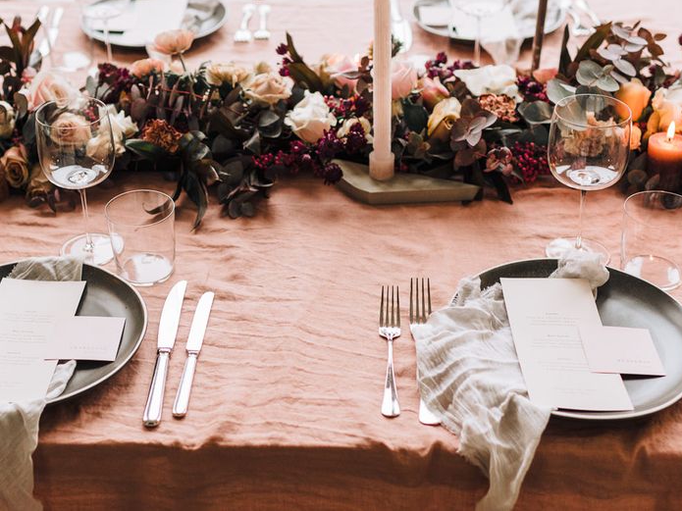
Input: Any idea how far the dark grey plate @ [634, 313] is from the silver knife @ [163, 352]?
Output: ~53 cm
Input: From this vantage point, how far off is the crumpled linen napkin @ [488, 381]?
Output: ~143 cm
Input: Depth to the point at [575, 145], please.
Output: ~158 cm
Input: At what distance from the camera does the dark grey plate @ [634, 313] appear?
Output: ~153 cm
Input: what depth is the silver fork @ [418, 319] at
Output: ~155 cm
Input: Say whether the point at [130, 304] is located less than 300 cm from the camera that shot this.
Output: yep
